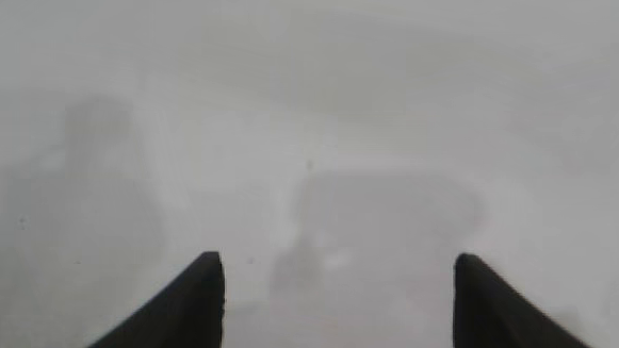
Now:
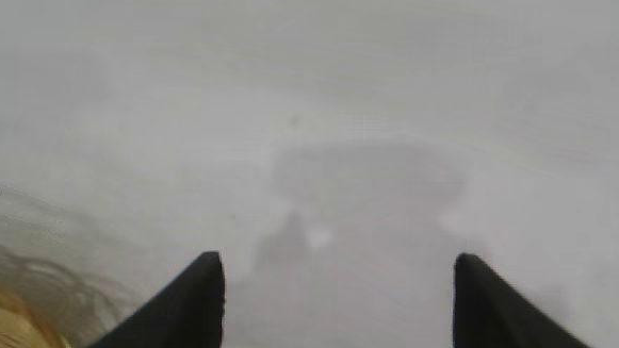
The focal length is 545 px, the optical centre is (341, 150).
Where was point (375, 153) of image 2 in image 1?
[388, 180]
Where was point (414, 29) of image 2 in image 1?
[427, 60]
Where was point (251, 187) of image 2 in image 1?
[268, 211]
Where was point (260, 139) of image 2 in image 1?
[277, 165]
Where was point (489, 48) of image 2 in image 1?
[499, 80]
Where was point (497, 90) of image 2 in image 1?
[507, 121]
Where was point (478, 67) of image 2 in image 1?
[489, 98]
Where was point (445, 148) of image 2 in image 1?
[456, 176]
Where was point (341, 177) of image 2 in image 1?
[354, 202]
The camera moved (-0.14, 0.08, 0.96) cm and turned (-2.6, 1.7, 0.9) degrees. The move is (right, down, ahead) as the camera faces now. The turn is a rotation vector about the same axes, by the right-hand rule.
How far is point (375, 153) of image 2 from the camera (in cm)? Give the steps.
Same point in image 1: (388, 180)
Lens distortion: small
Corrected for the turn = (388, 180) rotated by (2.6, -1.7, -0.9) degrees = (372, 155)
Disparity in x = 372 - 375 = -3 px, too small to triangulate
Depth by eye ≈ 27.2 cm
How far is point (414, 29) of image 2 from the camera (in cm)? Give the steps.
Same point in image 1: (427, 60)
Lens distortion: small
Corrected for the turn = (427, 60) rotated by (2.6, -1.7, -0.9) degrees = (410, 34)
Disparity in y = 34 - 29 = 5 px, too small to triangulate
Depth by eye ≈ 28.4 cm
